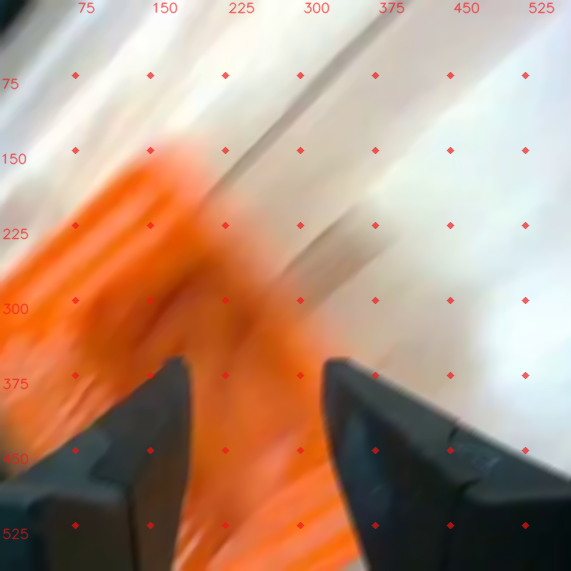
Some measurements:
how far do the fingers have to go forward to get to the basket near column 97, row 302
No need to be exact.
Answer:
13 cm
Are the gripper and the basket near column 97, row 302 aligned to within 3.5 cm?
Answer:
no
